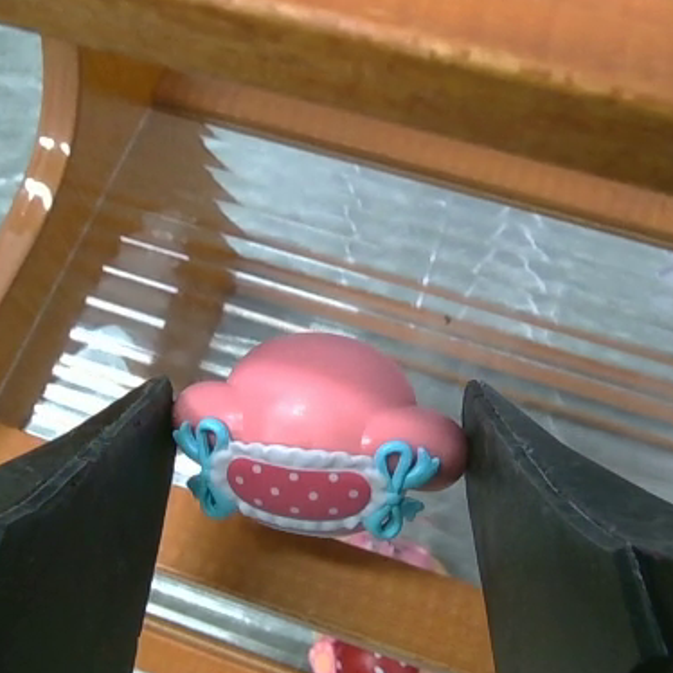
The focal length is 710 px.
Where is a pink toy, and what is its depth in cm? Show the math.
Position in the image: (315, 439)
Opposite edges: (177, 426), (463, 442)
Size in the image = √((463 - 177)² + (442 - 426)²) = 286 px
True size ≈ 5.4 cm
Distance from the camera = focal length · true size / size in the image = 710 · 5.4 / 286 = 13.4 cm
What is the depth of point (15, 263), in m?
0.179
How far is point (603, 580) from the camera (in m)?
0.067
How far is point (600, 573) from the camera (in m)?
0.068
